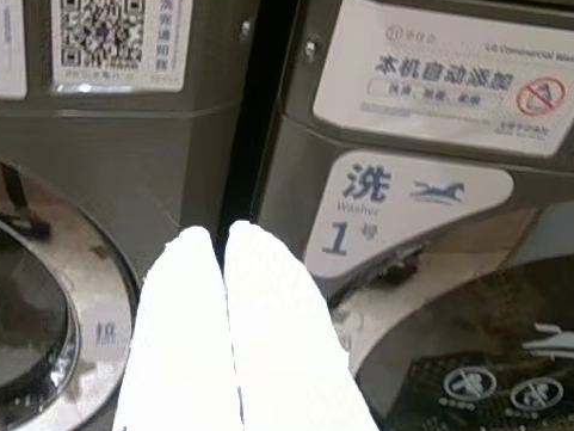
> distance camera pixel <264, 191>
0.705 m
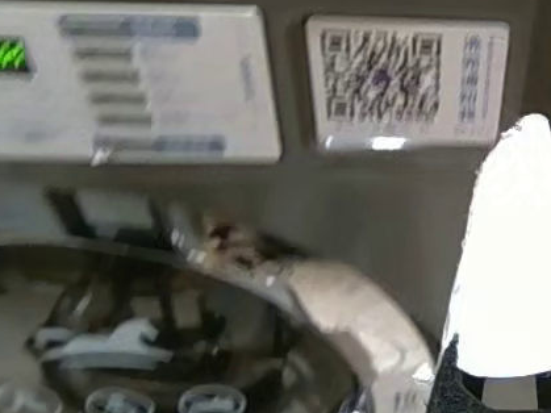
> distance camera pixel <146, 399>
0.747 m
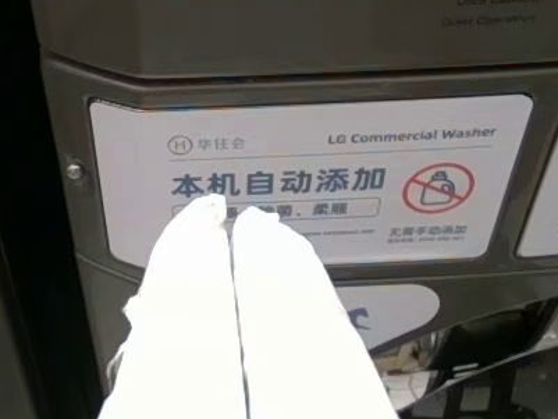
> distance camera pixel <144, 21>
0.355 m
